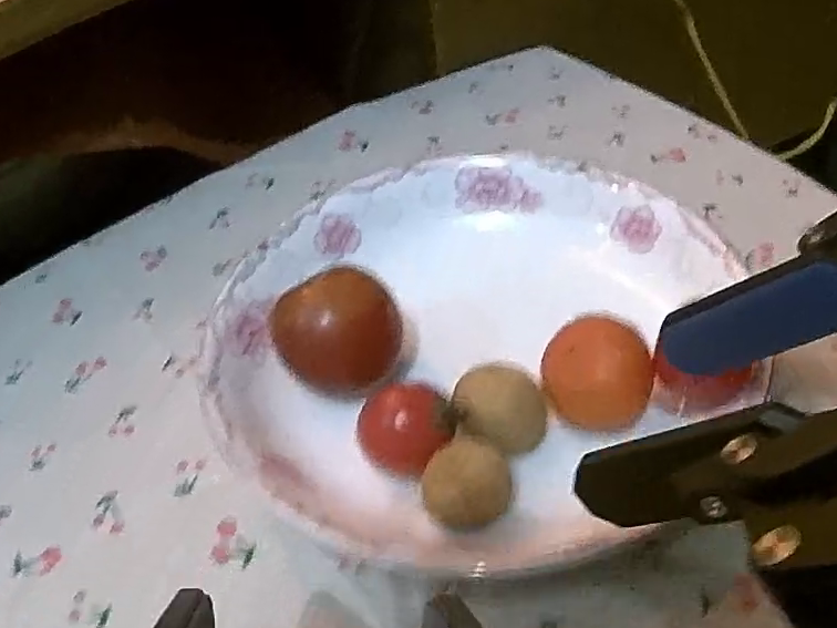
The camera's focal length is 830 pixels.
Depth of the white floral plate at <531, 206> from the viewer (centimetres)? 30.0 cm
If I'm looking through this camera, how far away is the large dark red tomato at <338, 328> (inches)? 9.8 in
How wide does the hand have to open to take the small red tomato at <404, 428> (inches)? 1.0 in
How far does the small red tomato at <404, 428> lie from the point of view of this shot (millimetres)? 231 mm
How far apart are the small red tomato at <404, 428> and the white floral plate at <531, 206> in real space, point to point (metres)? 0.123 m
